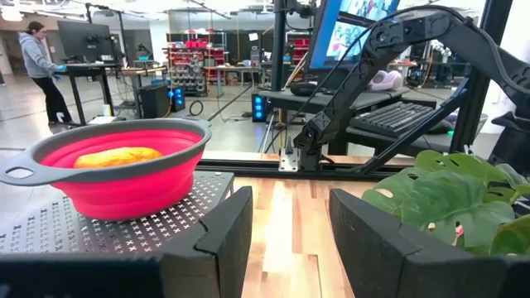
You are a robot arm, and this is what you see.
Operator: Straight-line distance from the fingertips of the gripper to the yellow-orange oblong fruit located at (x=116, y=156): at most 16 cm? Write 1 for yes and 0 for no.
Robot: 0
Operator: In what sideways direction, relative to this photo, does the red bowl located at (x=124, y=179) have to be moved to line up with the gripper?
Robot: Right.
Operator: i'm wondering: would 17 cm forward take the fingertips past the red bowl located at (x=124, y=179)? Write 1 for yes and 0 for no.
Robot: 1
